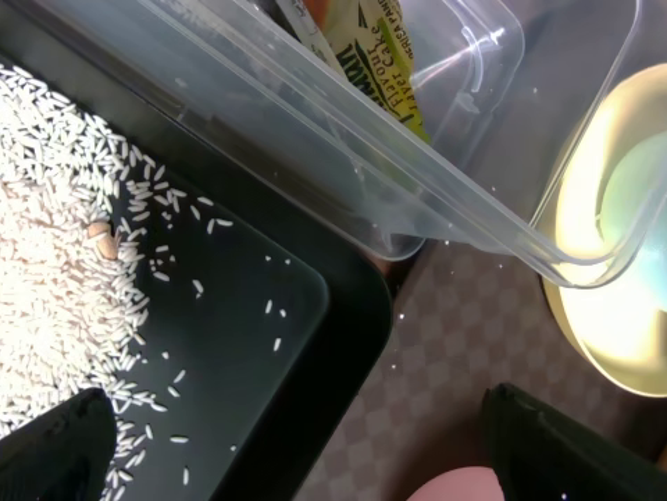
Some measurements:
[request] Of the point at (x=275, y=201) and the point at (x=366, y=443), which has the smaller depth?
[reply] the point at (x=275, y=201)
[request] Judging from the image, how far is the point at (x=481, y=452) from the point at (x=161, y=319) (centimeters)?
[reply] 18.4 cm
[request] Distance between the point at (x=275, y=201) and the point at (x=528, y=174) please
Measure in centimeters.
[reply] 14.7 cm
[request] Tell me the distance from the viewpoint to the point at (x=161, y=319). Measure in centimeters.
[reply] 18.1 cm
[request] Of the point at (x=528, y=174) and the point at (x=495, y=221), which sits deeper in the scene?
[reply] the point at (x=528, y=174)
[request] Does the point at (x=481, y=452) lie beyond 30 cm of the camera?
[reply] nope
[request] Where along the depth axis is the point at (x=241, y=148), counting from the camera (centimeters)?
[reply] 18.2 cm
